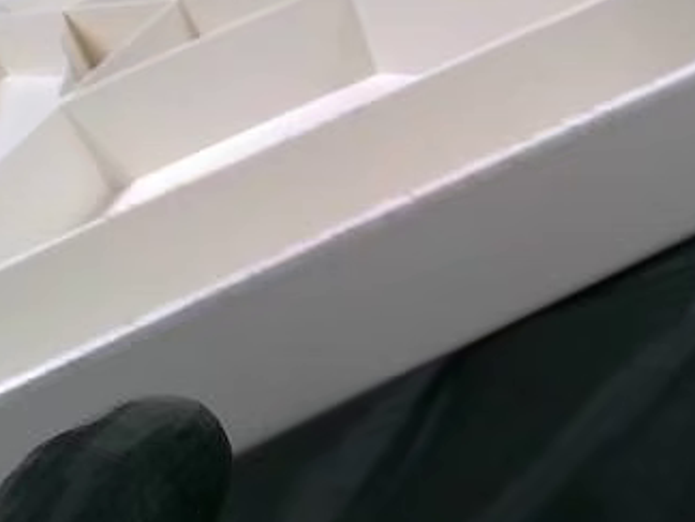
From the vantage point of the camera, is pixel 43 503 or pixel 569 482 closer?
pixel 43 503

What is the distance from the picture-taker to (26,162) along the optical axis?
24.2 centimetres

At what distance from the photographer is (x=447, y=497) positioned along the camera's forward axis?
13.0 centimetres

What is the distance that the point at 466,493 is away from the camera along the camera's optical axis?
0.130 meters

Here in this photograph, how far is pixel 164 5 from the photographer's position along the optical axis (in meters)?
0.314

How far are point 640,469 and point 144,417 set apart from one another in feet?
0.239

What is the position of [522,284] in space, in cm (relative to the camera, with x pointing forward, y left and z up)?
(14.8, -3.0, -0.4)

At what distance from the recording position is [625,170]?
14.2cm

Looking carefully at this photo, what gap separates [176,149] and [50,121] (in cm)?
3.7

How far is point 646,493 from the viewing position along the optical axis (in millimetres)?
119

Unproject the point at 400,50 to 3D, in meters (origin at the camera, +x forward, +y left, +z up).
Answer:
(0.265, -0.016, 0.063)

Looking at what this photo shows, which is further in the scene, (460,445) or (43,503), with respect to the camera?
(460,445)

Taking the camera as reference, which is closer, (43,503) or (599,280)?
(43,503)

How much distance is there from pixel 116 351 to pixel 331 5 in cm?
16.5

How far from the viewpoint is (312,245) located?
0.135 meters

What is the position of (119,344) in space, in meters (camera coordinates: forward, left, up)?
(0.133, 0.035, -0.013)

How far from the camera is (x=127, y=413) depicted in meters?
0.091

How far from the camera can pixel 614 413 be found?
131 millimetres

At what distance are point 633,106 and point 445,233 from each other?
0.036 m

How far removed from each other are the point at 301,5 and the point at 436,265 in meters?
0.149

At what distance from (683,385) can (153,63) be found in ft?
0.627
